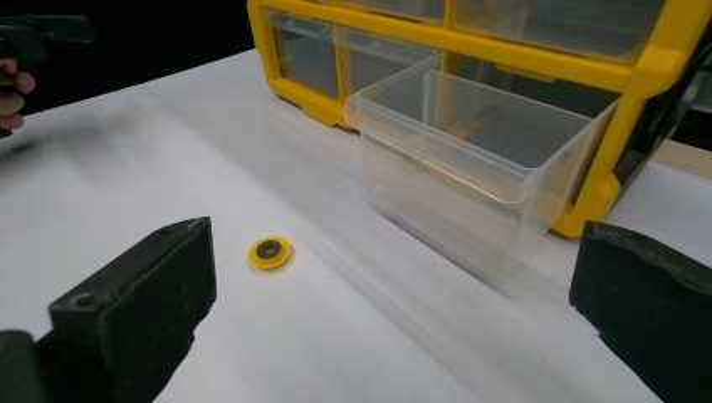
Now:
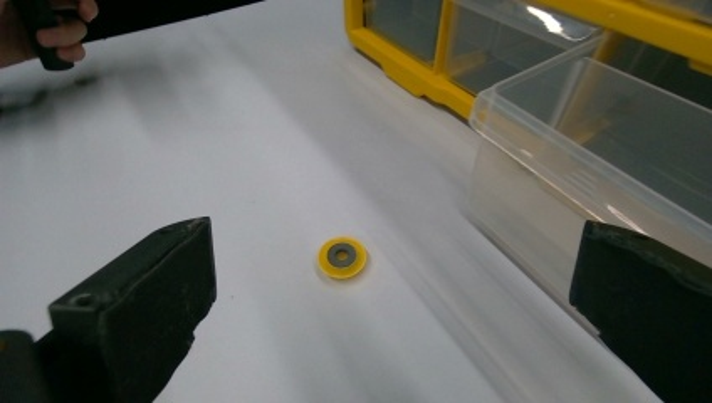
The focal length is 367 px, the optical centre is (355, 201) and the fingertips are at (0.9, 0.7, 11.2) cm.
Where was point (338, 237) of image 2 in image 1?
[265, 237]
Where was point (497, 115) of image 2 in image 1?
[370, 114]
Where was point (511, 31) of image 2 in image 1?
[394, 64]
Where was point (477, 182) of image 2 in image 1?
[369, 173]
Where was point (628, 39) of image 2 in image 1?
[460, 55]
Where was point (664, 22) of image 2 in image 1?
[473, 40]
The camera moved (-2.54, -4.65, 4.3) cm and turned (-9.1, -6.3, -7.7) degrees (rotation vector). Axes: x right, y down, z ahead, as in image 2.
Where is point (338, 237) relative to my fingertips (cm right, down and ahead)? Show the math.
Same point in image 1: (265, 237)
Lens distortion: small
Corrected for the turn = (265, 237) rotated by (9.1, 6.3, 7.7) degrees = (307, 169)
Disparity in y = 169 − 237 = -68 px
Pixels from centre = 169 − 201 = -32 px
Depth = (focal length × move down − pixels from centre × move ahead) / disparity = (367 × (-4.65) − (-32) × 4.3) / (-68) = (-1706.55 − (-137.6)) / (-68) = -1568.95 / (-68) = 23.1 cm
Right of the camera = (x − centre x) × depth / focal length = (338 − 355) × 23.1 / 367 = -1.1 cm
Down from the camera = (y − centre y) × depth / focal length = (237 − 201) × 23.1 / 367 = 2.3 cm
From the fingertips = (right, down, depth) − fingertips = (-1.1, 2.3, 23.1) − (0.9, 0.7, 11.2) = (-2.0, 1.6, 11.9) cm
Between the fingers? no
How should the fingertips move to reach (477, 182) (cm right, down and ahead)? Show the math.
Same point in image 1: (369, 173)
Lens distortion: small
Corrected for the turn = (369, 173) rotated by (9.1, 6.3, 7.7) degrees = (418, 118)
Disparity in y = 118 − 182 = -64 px
Pixels from centre = 118 − 201 = -83 px
Depth = (focal length × move down − pixels from centre × move ahead) / disparity = (367 × (-4.65) − (-83) × 4.3) / (-64) = (-1706.55 − (-356.9)) / (-64) = -1349.65 / (-64) = 21.1 cm
Right of the camera = (x − centre x) × depth / focal length = (477 − 355) × 21.1 / 367 = 7.0 cm
Down from the camera = (y − centre y) × depth / focal length = (182 − 201) × 21.1 / 367 = -1.1 cm
From the fingertips = (right, down, depth) − fingertips = (7.0, -1.1, 21.1) − (0.9, 0.7, 11.2) = (6.1, -1.8, 9.9) cm
Between the fingers? no
